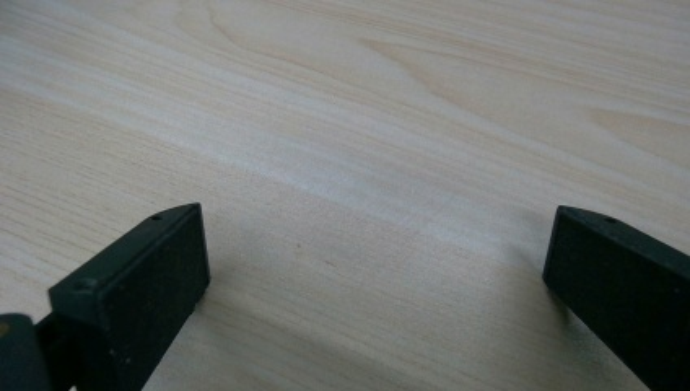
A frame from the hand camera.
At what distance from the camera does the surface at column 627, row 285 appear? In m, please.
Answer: about 0.065 m
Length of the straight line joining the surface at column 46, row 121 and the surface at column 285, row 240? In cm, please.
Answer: about 9.8 cm
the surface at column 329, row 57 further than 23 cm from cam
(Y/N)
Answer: N
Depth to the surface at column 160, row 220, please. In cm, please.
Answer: about 7.2 cm
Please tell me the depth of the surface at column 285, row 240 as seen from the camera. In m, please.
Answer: about 0.103 m
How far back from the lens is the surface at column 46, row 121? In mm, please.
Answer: about 123 mm
